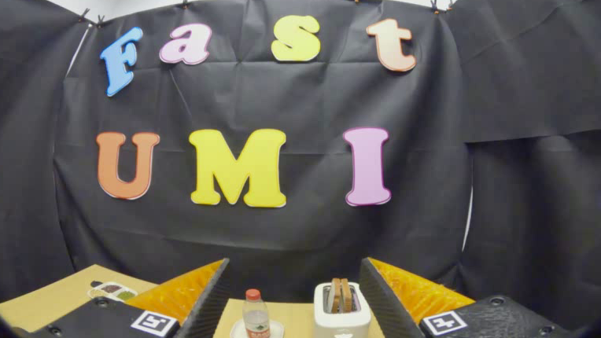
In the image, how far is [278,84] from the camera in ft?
2.791

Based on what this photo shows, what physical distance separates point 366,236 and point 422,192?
0.880 ft

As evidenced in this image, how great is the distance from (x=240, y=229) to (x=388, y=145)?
24.05 inches

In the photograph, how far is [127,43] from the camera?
78.7 cm

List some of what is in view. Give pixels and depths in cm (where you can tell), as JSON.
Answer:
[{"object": "toaster", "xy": [341, 328], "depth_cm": 40.1}, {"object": "wall", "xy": [544, 192]}]

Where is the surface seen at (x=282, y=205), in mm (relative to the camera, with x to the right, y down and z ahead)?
(-62, 141, 843)

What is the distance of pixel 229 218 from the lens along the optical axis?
834 mm

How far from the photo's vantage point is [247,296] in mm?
452

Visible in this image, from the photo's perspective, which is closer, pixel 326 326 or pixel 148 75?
pixel 326 326

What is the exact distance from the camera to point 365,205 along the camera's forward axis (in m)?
0.842

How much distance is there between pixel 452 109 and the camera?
84.0 centimetres

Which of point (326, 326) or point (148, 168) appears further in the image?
point (148, 168)

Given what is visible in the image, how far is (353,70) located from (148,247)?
1111 millimetres

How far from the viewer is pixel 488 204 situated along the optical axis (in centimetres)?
71.1

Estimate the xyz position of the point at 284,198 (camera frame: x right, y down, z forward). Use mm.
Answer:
(-54, 114, 845)

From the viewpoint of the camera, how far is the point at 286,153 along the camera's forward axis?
852 mm

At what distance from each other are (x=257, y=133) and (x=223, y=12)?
2.092 ft

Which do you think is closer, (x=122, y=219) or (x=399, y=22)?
(x=122, y=219)
